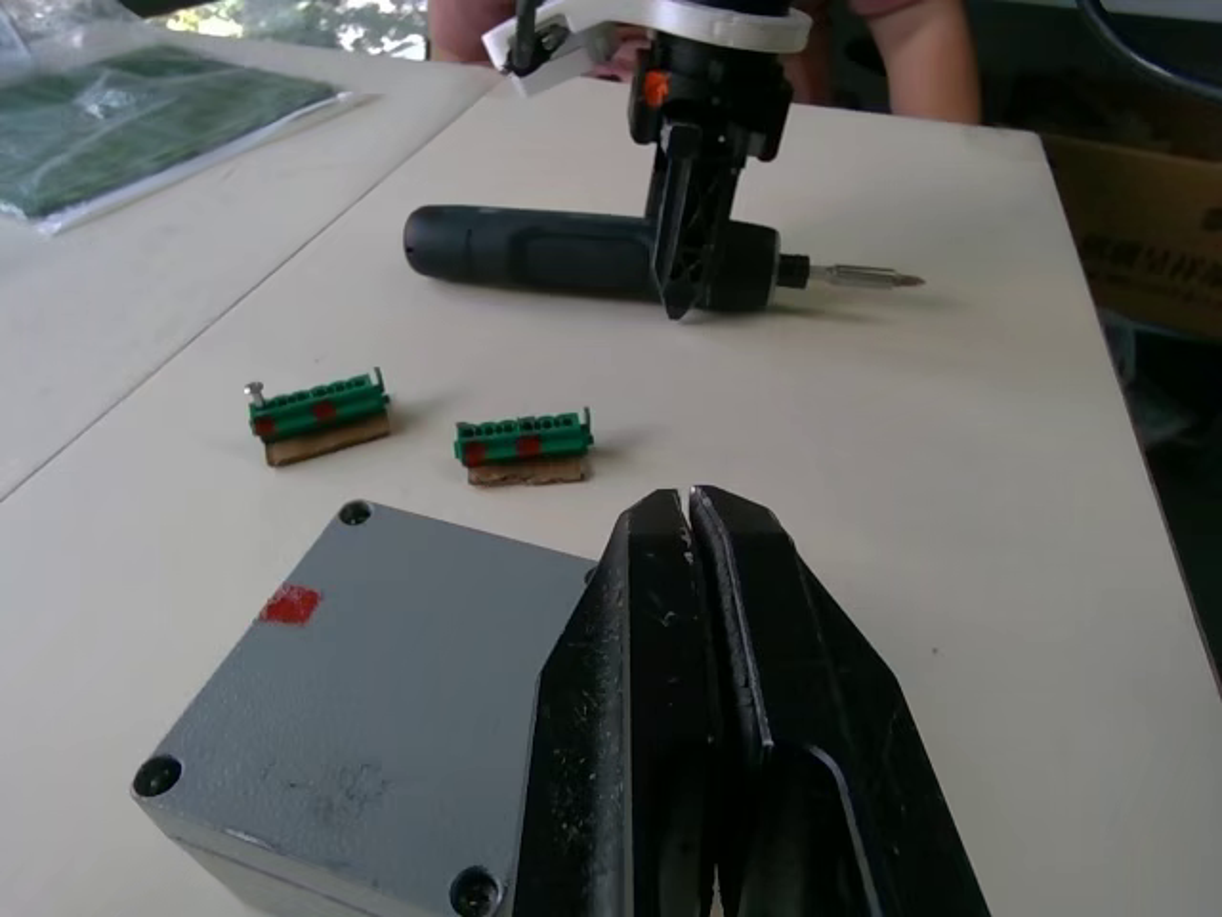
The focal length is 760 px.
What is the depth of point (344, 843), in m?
0.127
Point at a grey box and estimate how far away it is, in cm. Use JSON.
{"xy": [340, 768], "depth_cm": 13.6}
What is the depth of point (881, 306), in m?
0.357
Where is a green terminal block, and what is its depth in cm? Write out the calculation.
Position in the image: (558, 434)
Opposite edges: (456, 447), (588, 431)
Span in the image = sqrt((588 - 456)^2 + (447 - 431)^2) = 133 px
Physical span: about 4.6 cm
Distance from the camera = focal length * physical span / span in the image = 760 * 4.6 / 133 = 26.3 cm
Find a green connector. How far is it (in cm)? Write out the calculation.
Position in the image: (316, 409)
Opposite edges: (249, 414), (389, 398)
Span in the image = sqrt((389 - 249)^2 + (414 - 398)^2) = 141 px
Physical span: about 4.8 cm
Distance from the camera = focal length * physical span / span in the image = 760 * 4.8 / 141 = 25.9 cm
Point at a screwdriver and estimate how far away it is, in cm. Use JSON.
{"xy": [489, 247], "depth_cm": 34.2}
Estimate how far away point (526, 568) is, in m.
0.171
